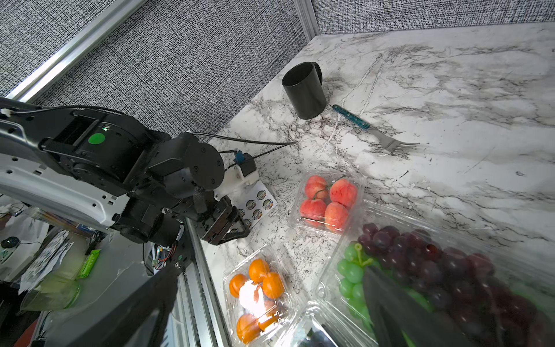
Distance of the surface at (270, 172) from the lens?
That's 467 millimeters.

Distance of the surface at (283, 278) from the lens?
That's 286 millimeters.

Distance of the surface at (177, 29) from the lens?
That's 604 millimeters.

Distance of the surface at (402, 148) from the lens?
That's 333 millimeters.

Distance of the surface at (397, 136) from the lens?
That's 352 millimeters.

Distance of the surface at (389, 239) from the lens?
That's 215 millimeters.

